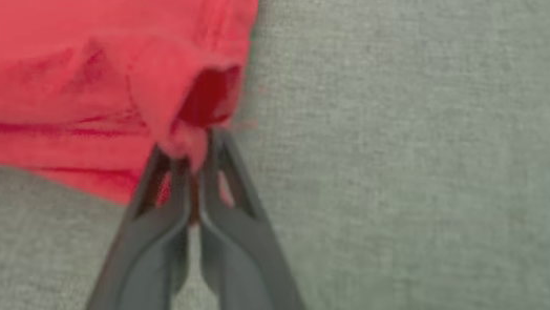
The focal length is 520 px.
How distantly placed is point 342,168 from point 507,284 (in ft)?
0.184

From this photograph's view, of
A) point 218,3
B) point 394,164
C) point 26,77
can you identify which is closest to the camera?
point 26,77

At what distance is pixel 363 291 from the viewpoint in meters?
0.158

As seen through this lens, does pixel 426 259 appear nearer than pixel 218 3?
Yes

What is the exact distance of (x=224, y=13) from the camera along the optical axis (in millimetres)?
204

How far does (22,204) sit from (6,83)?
43mm

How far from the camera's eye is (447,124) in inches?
7.24

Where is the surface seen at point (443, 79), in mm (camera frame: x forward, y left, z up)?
(193, -59, 27)

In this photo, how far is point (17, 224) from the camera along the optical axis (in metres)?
0.166

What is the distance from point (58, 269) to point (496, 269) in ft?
0.432

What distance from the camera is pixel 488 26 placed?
20.5 cm

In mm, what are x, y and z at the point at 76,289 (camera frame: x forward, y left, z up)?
(156, 62, -42)

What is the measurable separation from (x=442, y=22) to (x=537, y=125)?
0.171 ft

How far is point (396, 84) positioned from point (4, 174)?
0.145 metres

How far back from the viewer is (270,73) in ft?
0.640

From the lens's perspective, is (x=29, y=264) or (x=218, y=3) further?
(x=218, y=3)

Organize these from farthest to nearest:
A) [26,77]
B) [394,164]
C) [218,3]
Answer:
[218,3]
[394,164]
[26,77]

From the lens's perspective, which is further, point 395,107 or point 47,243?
point 395,107

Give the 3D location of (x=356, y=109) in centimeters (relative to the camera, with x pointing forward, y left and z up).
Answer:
(18.7, -2.8, 1.6)

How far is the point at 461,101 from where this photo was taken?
18.8 centimetres

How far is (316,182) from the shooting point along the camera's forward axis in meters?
0.173

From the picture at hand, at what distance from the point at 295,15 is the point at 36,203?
12.4 cm

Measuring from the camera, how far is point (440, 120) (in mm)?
185
